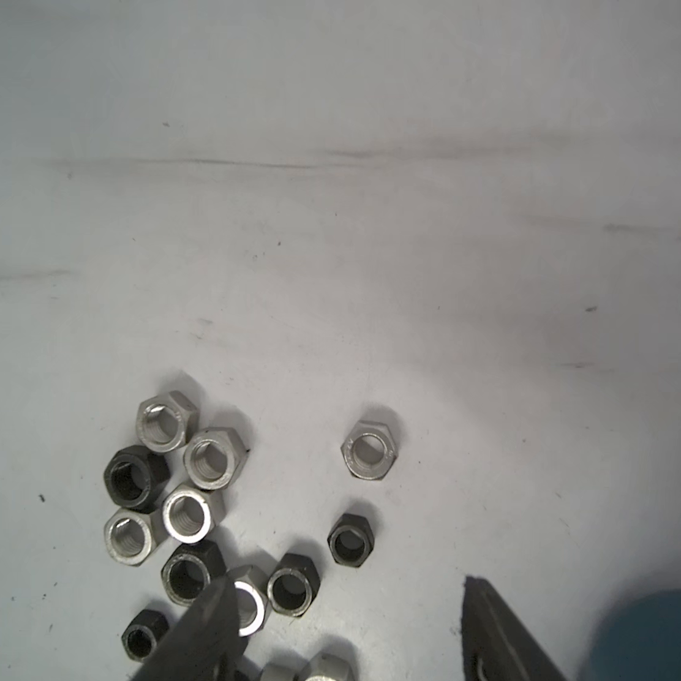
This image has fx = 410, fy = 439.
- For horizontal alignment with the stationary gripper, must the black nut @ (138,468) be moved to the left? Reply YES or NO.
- NO.
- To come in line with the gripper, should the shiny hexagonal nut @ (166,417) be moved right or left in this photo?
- Right.
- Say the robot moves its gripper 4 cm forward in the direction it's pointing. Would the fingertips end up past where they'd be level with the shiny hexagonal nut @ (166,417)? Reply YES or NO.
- NO.
